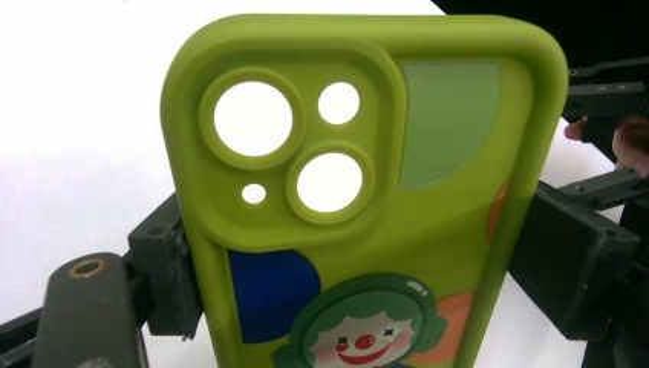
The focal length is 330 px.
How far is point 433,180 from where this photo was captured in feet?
0.209

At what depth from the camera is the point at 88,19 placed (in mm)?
243

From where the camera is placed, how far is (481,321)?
86mm

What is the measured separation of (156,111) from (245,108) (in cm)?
6.2

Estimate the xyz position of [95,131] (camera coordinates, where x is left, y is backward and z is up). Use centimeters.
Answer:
(14.3, -20.6, 3.3)

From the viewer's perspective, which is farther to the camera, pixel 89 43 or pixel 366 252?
pixel 89 43

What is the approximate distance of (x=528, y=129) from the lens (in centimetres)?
6.3

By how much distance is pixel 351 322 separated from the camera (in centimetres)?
7.7

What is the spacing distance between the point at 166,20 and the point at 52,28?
7.6 centimetres

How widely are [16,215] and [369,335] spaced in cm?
19.3

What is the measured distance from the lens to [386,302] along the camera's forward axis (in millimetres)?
76

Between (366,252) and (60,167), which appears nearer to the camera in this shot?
(366,252)

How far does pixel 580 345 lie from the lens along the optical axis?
0.258 metres

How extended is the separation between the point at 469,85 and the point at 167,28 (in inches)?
11.08

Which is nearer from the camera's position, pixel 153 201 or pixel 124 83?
pixel 153 201

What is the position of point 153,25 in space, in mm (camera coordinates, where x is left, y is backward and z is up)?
(137, -264, 127)

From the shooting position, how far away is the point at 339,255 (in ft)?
0.222
